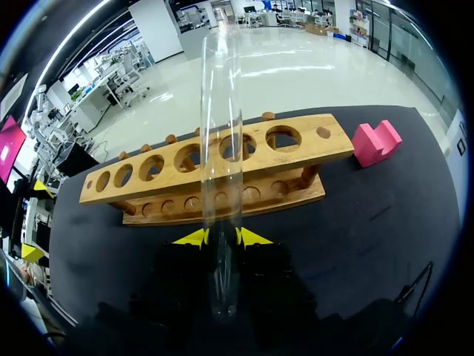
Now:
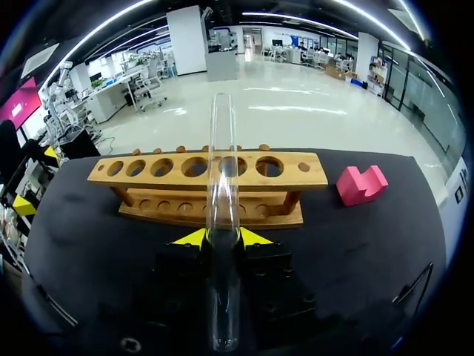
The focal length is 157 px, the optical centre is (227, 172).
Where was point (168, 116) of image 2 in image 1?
[155, 104]
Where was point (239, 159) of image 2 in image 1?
[244, 135]
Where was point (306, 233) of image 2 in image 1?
[329, 205]
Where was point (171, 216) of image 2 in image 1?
[178, 216]
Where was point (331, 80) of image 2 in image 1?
[313, 37]
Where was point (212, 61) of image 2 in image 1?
[187, 40]
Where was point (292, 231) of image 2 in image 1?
[314, 205]
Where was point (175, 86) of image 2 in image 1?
[155, 74]
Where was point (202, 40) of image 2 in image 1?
[172, 23]
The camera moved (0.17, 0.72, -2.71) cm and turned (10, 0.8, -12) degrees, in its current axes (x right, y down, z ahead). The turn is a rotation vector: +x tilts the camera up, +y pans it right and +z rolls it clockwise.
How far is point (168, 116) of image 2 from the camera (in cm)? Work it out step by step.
In image 1: (155, 104)
Lens distortion: too large to triangulate
Estimated depth ≈ 215.8 cm
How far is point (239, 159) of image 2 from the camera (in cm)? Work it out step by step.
In image 1: (244, 135)
Lens distortion: small
Without the rotation = (244, 135) rotated by (-10, -0.8, 12) degrees = (246, 167)
Parallax in y = 167 − 159 = 8 px, too small to triangulate
Estimated depth ≈ 12.5 cm
